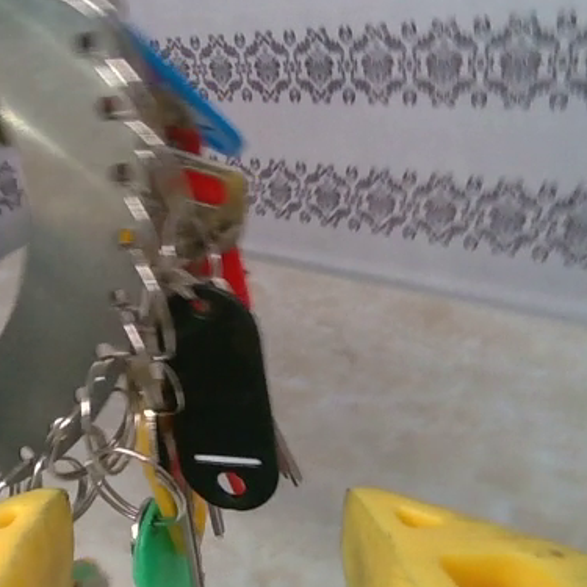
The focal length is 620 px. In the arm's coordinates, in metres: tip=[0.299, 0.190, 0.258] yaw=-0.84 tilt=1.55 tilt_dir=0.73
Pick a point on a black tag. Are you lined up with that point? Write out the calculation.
Black tag: at (221, 396)
Spot straight below the gripper: below the image
Gap right in the image ≈ 0.003 m
Gap up in the image ≈ 0.028 m
Image right, in the arm's axes = (cos(yaw), sin(yaw)) = (cos(-0.84), sin(-0.84)) = (0.667, -0.745)
Image up, in the arm's axes = (-sin(yaw), cos(yaw)) = (0.745, 0.667)
Move = gap right · image right + gap up · image up = 0.003 · (0.667, -0.745) + 0.028 · (0.745, 0.667) = (0.023, 0.016) m
Target = tip + move = (0.299, 0.190) + (0.023, 0.016) = (0.322, 0.206) m
Length of the move = √(0.023² + 0.016²) = 0.028 m
Lined up (within 0.02 m)? 0.028 ≥ 0.02, so no
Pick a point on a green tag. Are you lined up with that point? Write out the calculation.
Green tag: at (166, 578)
Spot straight below the gripper: below the image
Gap right in the image ≈ -0.016 m
Gap up in the image ≈ 0.024 m
Image right, in the arm's axes = (cos(yaw), sin(yaw)) = (cos(-0.84), sin(-0.84)) = (0.667, -0.745)
Image up, in the arm's axes = (-sin(yaw), cos(yaw)) = (0.745, 0.667)
Move = gap right · image right + gap up · image up = -0.016 · (0.667, -0.745) + 0.024 · (0.745, 0.667) = (0.007, 0.028) m
Target = tip + move = (0.299, 0.190) + (0.007, 0.028) = (0.306, 0.218) m
Length of the move = √(0.007² + 0.028²) = 0.029 m
Lined up (within 0.02 m)? 0.029 ≥ 0.02, so no
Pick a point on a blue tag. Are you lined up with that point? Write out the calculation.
Blue tag: at (182, 97)
Spot straight below the gripper: below the image
Gap right in the image ≈ 0.003 m
Gap up in the image ≈ 0.055 m
Image right, in the arm's axes = (cos(yaw), sin(yaw)) = (cos(-0.84), sin(-0.84)) = (0.667, -0.745)
Image up, in the arm's axes = (-sin(yaw), cos(yaw)) = (0.745, 0.667)
Move = gap right · image right + gap up · image up = 0.003 · (0.667, -0.745) + 0.055 · (0.745, 0.667) = (0.043, 0.034) m
Target = tip + move = (0.299, 0.190) + (0.043, 0.034) = (0.342, 0.224) m
Length of the move = √(0.043² + 0.034²) = 0.055 m
Lined up (within 0.02 m)? 0.055 ≥ 0.02, so no
